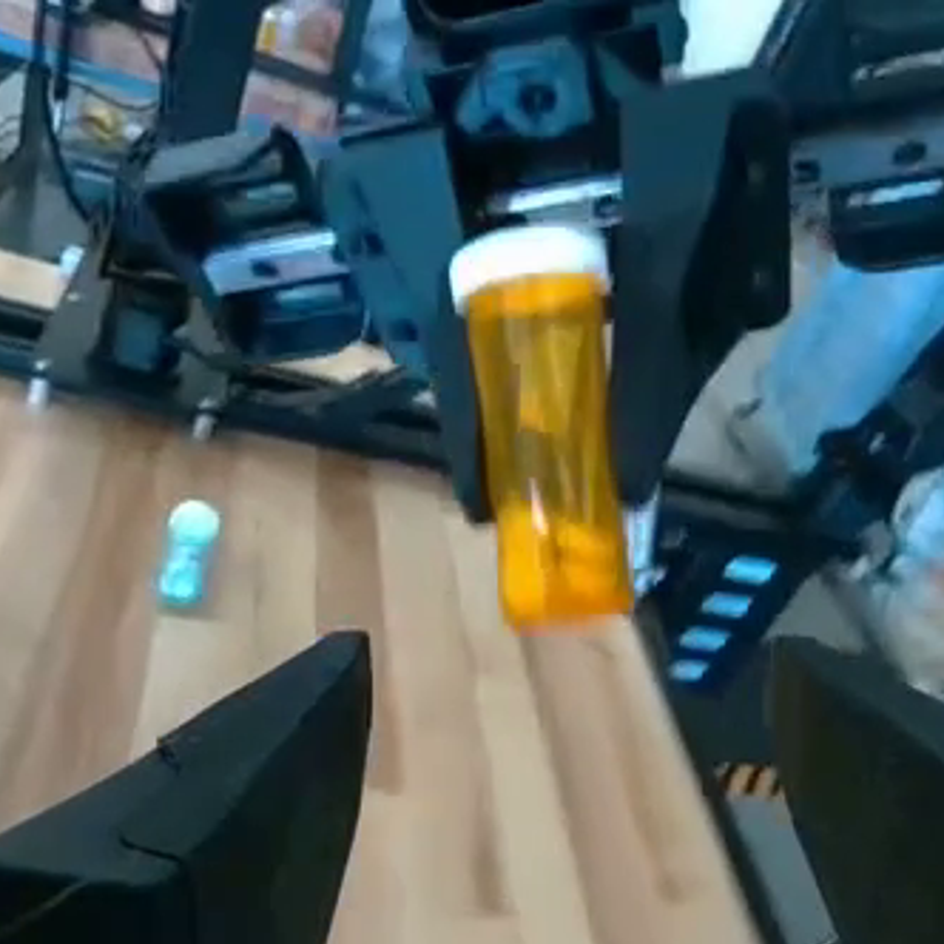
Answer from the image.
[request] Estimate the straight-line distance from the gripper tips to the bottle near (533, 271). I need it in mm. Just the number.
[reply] 64
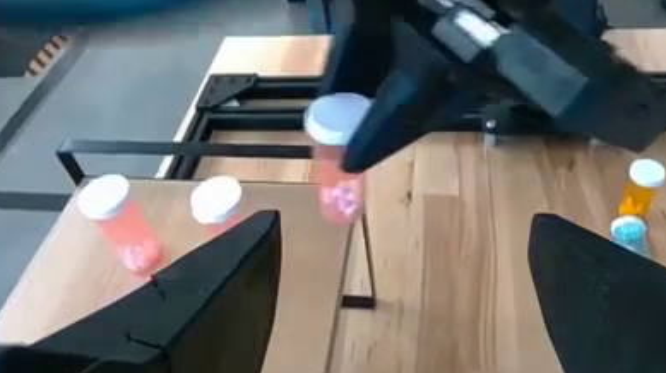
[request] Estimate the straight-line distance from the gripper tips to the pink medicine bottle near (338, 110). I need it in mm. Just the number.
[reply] 189
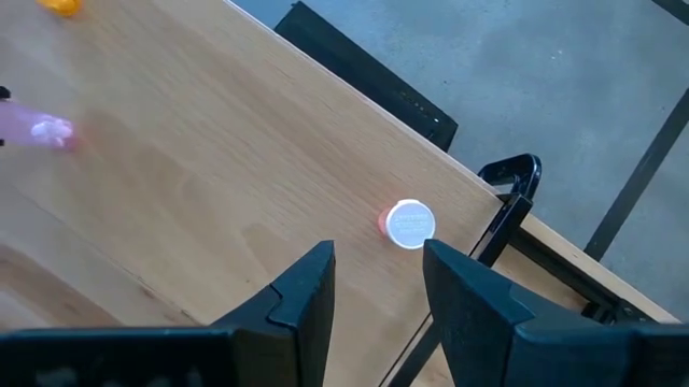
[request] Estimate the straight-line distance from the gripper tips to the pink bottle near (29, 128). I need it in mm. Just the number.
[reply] 277
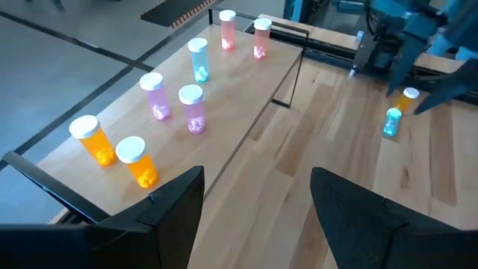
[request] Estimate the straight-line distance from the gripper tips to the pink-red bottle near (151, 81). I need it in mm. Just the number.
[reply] 226
